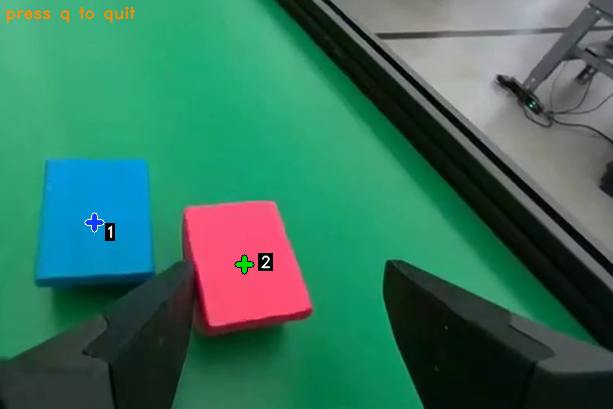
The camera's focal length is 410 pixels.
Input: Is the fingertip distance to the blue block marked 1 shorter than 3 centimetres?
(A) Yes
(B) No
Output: (B)
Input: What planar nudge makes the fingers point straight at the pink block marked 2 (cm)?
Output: 1.2 centimetres left, 0.3 centimetres up.
